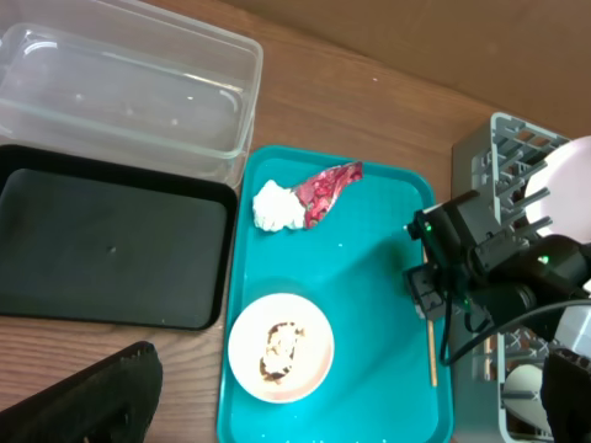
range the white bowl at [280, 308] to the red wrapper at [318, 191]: 167 mm
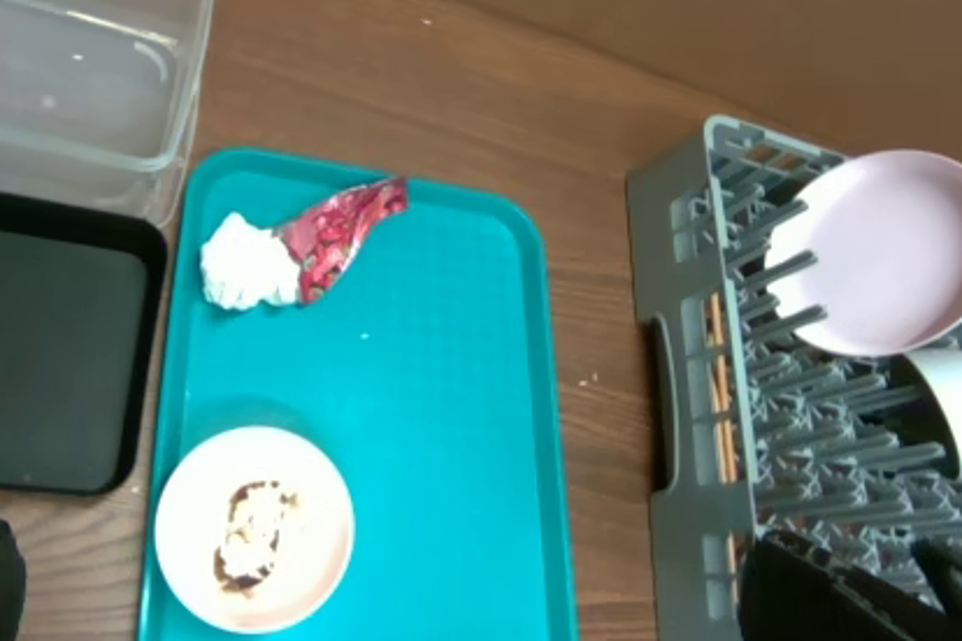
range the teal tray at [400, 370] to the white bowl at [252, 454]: 144 mm
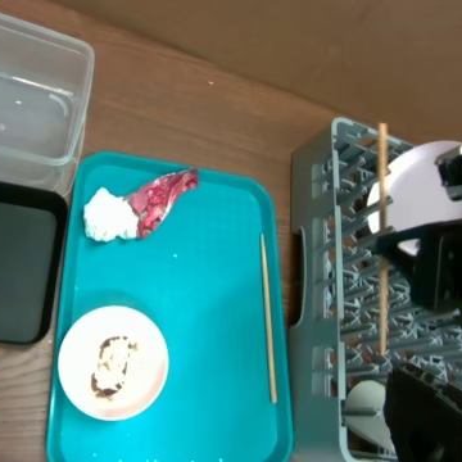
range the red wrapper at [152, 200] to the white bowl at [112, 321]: 166 mm
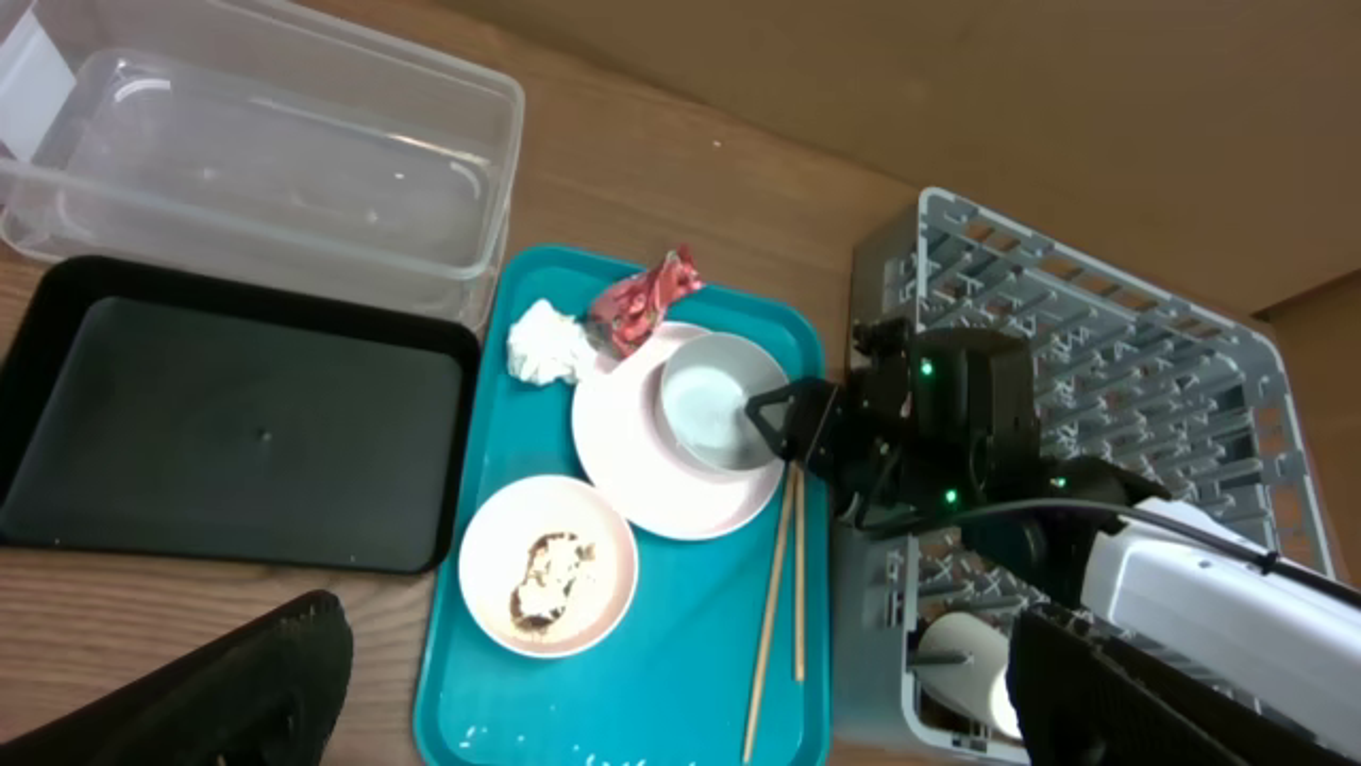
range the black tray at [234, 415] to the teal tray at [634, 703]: 342 mm
